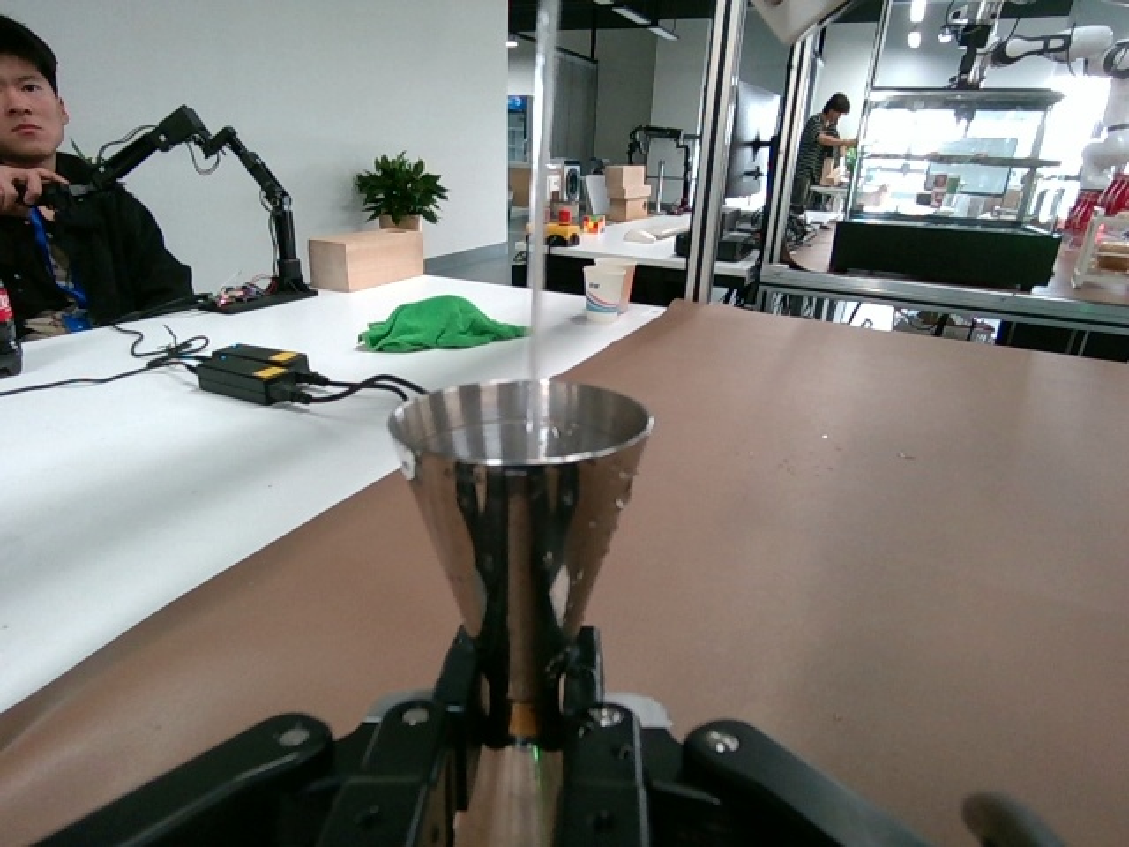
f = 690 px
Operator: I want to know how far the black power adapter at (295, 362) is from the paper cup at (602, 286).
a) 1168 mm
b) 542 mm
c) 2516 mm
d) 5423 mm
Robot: b
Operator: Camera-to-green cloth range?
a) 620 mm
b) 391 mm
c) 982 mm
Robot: c
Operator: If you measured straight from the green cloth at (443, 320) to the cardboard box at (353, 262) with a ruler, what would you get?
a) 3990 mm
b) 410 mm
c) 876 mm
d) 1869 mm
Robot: b
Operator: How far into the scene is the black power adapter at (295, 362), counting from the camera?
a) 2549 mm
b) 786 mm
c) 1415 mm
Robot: b
